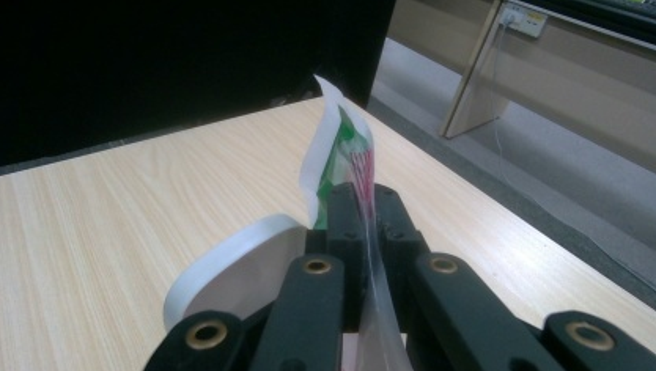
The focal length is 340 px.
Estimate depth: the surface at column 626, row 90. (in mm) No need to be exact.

1258

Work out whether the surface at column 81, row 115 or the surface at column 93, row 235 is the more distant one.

surface at column 81, row 115

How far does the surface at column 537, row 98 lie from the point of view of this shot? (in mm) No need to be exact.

1484

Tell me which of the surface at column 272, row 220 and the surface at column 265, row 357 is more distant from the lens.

surface at column 272, row 220

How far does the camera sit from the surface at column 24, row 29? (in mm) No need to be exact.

581

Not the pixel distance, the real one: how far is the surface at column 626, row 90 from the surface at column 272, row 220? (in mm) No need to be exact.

1623

